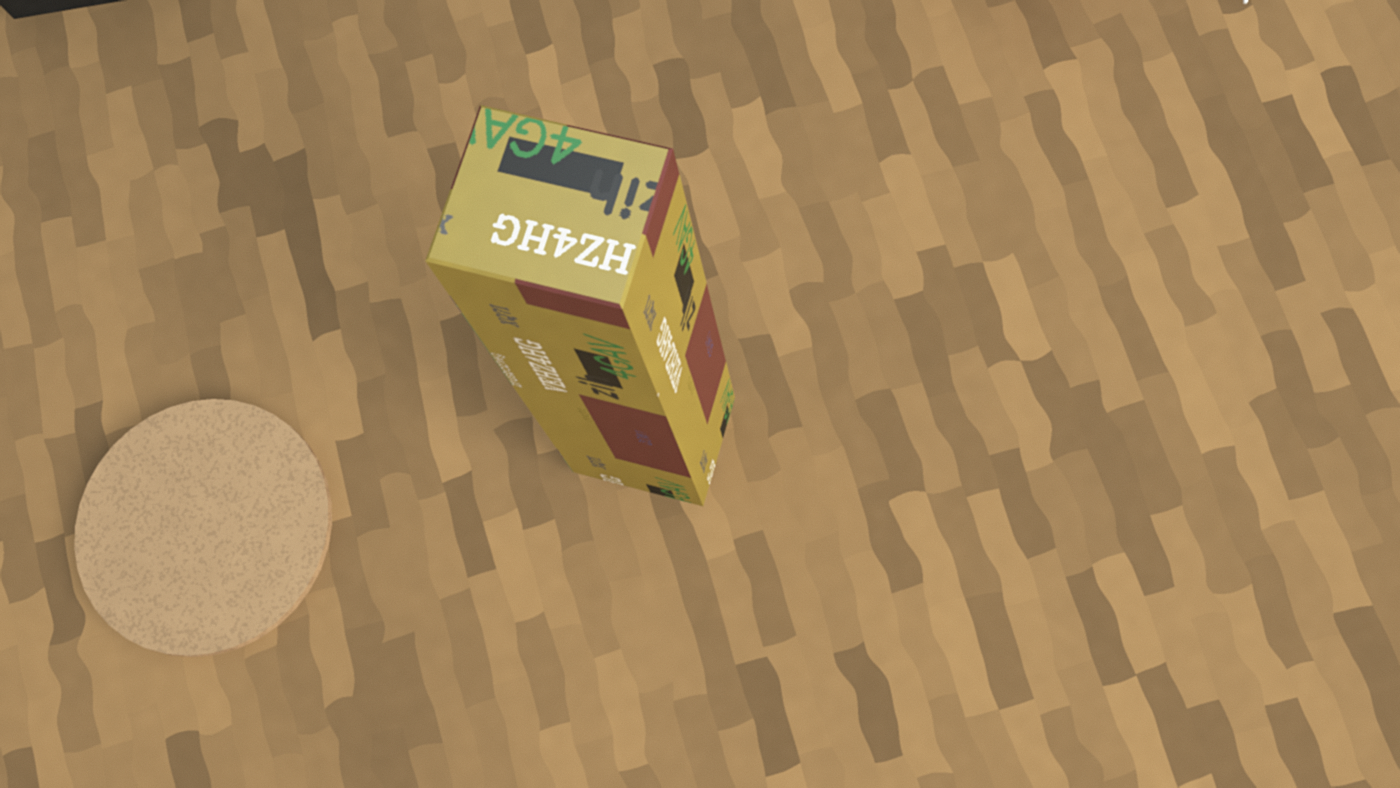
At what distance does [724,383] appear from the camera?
50.4cm

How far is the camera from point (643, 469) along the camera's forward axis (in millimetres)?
495

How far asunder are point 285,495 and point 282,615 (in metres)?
0.040

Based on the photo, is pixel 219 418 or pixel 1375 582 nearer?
pixel 1375 582

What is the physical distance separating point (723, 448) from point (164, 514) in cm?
18.9

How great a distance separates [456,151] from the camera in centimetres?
57.1

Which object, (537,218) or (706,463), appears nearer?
(537,218)

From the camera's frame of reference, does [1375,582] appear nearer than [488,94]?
Yes

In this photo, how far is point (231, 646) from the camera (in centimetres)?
52.2

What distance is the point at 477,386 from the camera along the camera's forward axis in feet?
1.787

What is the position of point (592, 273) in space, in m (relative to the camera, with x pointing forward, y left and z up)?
(0.343, 0.023, 0.026)

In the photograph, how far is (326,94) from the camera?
1.909 feet

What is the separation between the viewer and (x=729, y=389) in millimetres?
518

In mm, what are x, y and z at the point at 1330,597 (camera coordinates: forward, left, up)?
(499, -196, -63)

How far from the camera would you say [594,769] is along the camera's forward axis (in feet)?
1.655

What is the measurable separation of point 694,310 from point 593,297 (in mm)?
84

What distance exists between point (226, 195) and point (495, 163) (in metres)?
0.255
